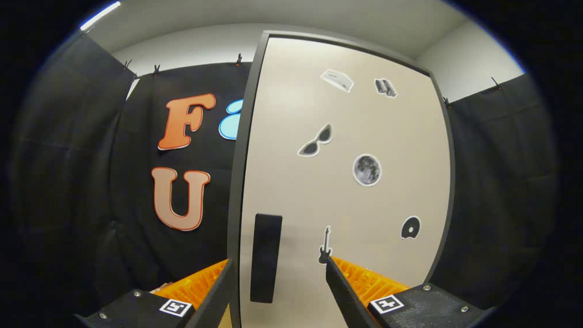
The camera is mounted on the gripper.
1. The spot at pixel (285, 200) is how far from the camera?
Approximately 9.6 in
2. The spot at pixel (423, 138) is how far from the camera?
Approximately 10.7 in
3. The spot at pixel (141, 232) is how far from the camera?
Approximately 26.7 in
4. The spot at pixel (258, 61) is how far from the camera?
Approximately 10.7 in
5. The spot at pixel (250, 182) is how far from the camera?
Approximately 9.6 in
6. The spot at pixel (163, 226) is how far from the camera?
Approximately 27.6 in
